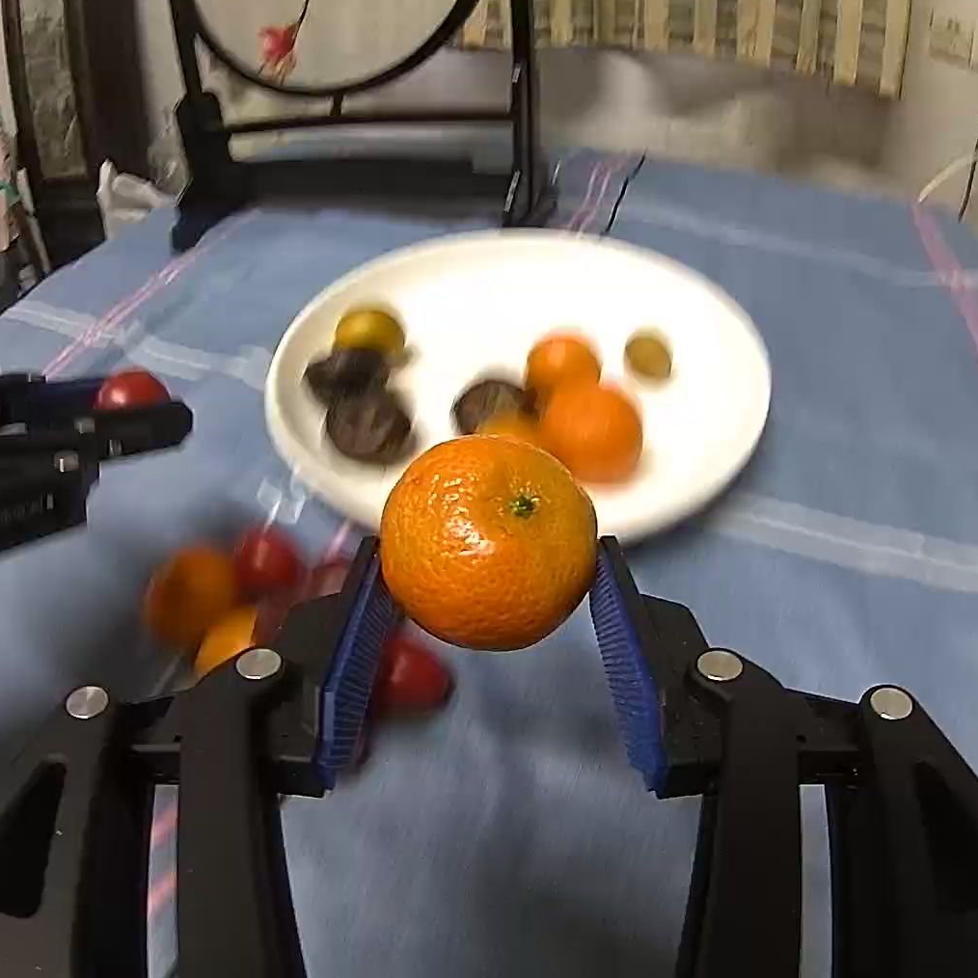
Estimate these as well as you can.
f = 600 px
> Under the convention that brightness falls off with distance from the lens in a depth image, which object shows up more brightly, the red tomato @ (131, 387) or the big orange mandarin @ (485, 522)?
the big orange mandarin
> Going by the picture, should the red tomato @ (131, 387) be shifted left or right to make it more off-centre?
left
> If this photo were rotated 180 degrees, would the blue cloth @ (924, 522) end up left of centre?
yes
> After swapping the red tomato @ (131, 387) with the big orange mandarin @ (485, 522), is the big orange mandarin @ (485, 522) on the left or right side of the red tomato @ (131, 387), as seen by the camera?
left
